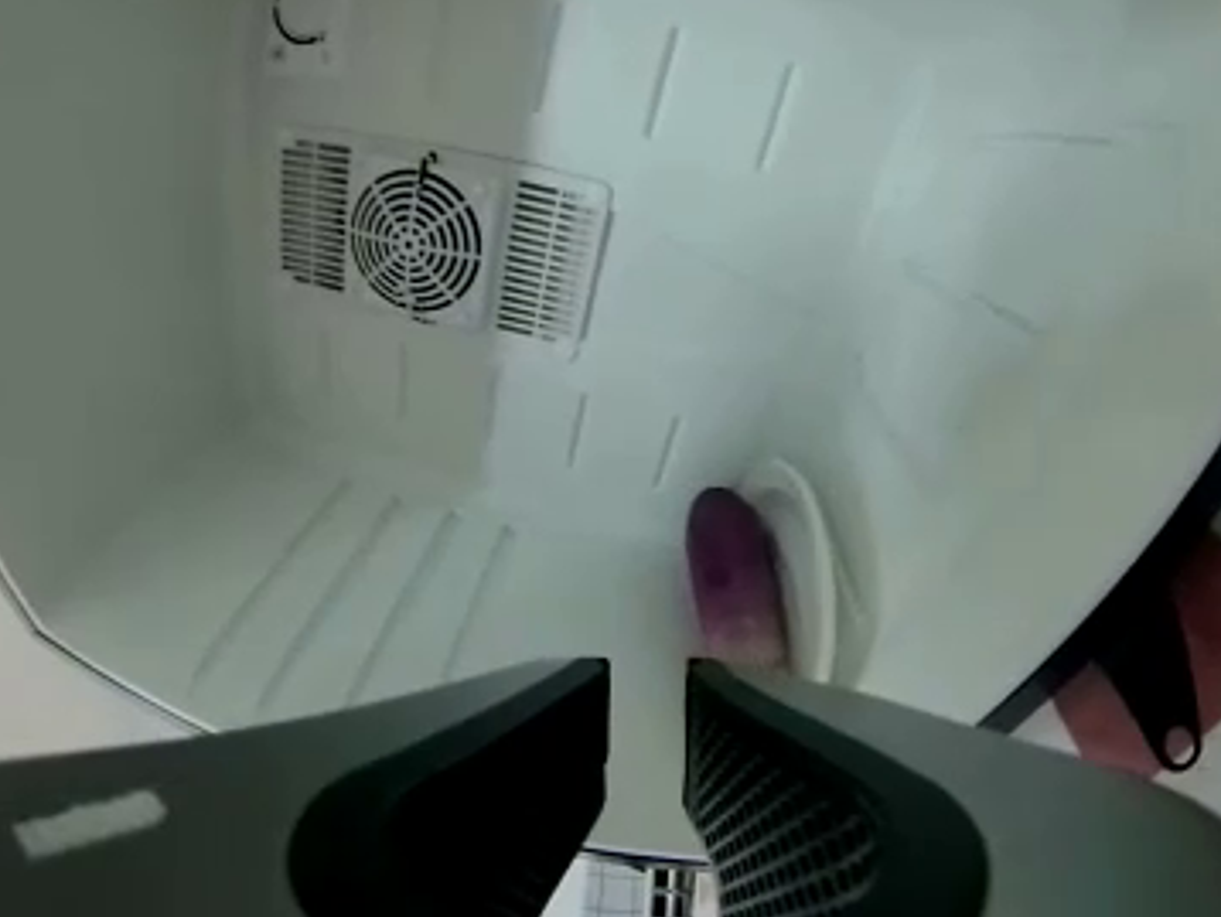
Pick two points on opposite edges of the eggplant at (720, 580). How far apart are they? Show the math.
Physical span ≈ 5.1 cm
Edges: (689, 584), (777, 574)
Span in pixels = sqrt((777 - 689)^2 + (584 - 574)^2) = 89 px
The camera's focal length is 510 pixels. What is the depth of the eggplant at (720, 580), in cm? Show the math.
Depth = focal length * physical span / span in pixels = 510 * 5.1 / 89 = 29.2 cm
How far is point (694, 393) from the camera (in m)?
0.316
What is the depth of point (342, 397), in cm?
32.7
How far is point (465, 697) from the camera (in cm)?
8.1
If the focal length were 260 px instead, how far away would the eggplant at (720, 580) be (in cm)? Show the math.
Depth = focal length * physical span / span in pixels = 260 * 5.1 / 89 = 14.9 cm
